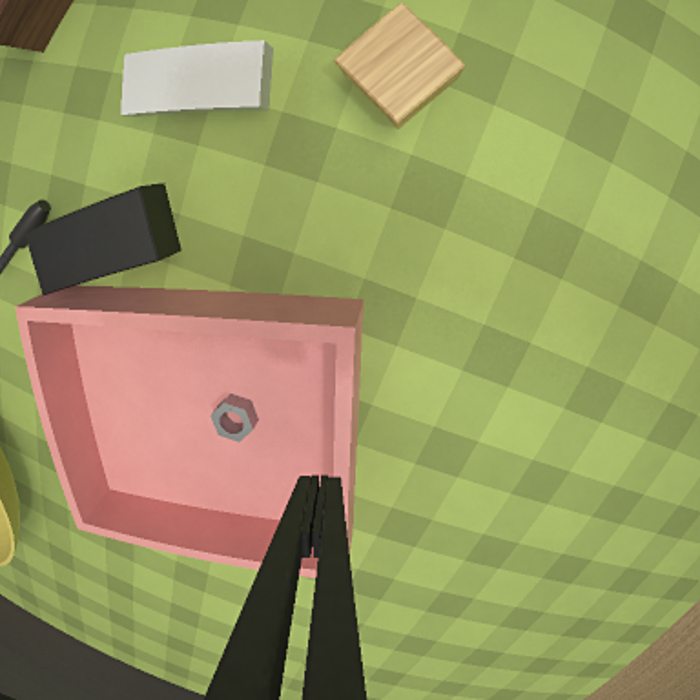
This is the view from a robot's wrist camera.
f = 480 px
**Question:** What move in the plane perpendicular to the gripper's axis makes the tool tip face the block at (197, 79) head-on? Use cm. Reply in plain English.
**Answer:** 5.3 cm left and 13.9 cm up to line up with the block at (197, 79).

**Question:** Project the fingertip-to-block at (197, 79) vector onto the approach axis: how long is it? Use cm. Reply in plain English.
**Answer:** Still 5.5 cm.

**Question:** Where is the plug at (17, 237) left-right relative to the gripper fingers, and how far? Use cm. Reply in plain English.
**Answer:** 16.3 cm left.

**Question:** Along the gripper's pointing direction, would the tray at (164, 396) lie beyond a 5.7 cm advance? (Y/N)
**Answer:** Y

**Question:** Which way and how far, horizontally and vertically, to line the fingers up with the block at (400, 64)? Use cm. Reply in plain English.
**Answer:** Translate 2.5 cm right and 13.1 cm up.

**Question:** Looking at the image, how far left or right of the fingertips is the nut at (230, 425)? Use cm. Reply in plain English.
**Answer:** Roughly 5.2 cm left.

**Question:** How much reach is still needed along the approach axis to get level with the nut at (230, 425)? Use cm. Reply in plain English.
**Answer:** Approximately 9.5 cm.

